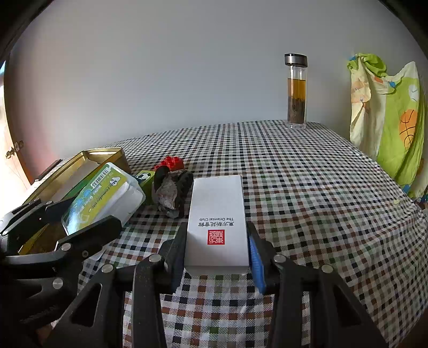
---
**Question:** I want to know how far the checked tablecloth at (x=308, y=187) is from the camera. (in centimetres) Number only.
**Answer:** 20.5

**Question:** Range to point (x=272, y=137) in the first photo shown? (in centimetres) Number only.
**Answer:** 35.7

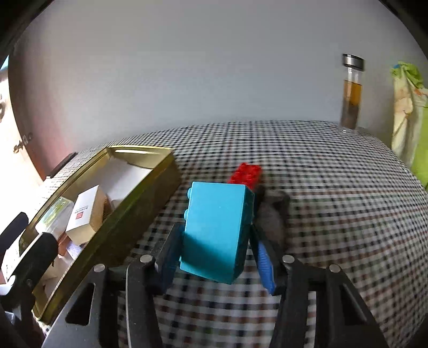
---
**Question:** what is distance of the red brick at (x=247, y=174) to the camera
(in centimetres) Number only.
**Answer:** 20.0

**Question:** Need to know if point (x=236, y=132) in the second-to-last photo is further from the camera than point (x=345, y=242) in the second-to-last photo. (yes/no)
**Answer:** Yes.

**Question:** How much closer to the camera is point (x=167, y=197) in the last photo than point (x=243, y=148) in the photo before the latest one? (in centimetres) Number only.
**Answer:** 10.7

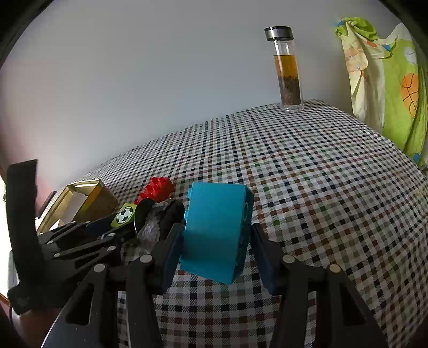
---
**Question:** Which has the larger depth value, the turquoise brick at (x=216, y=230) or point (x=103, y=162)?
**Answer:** point (x=103, y=162)

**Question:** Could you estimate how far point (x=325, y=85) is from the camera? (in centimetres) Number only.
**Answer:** 34.9

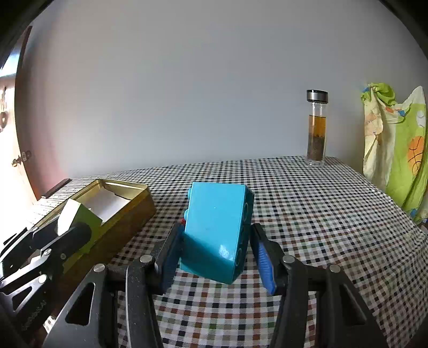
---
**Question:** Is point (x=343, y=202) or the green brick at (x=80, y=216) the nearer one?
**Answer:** green brick at (x=80, y=216)

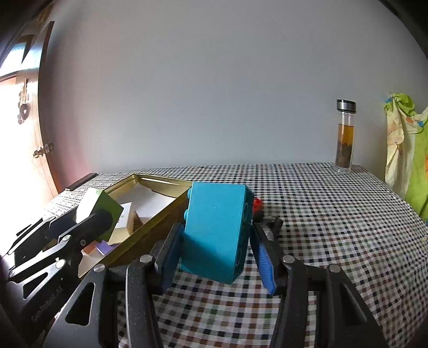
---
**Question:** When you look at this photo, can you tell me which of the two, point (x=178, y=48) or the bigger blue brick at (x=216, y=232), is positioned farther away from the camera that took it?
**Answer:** point (x=178, y=48)

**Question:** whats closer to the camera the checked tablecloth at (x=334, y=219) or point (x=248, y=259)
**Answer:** point (x=248, y=259)

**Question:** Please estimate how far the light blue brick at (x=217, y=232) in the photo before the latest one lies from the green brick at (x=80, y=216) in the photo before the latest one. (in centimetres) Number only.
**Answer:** 11.4

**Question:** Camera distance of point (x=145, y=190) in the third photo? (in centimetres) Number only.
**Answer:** 21.9

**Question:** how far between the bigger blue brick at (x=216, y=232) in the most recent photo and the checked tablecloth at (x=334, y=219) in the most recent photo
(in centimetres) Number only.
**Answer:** 24.3

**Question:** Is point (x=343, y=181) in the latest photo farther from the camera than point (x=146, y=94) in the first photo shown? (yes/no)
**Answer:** No.

